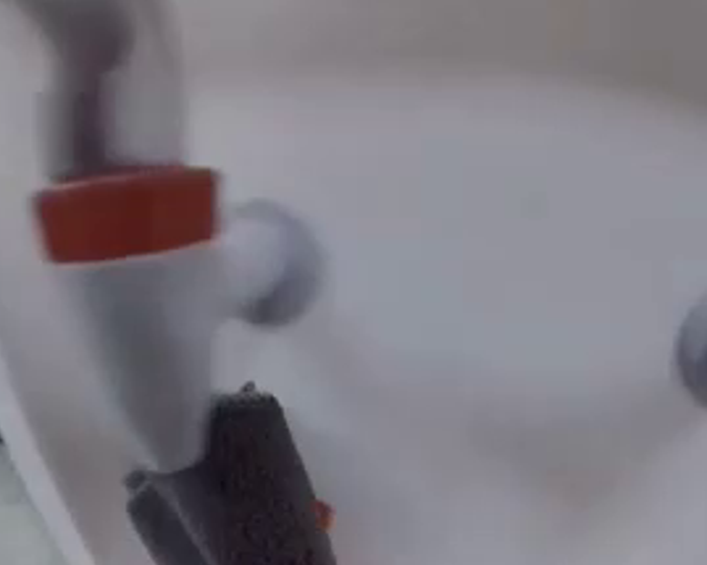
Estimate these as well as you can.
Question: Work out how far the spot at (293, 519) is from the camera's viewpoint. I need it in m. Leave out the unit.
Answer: 0.080

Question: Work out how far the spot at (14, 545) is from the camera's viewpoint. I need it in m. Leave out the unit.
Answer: 0.548

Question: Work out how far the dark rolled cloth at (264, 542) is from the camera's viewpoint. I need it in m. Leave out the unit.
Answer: 0.075

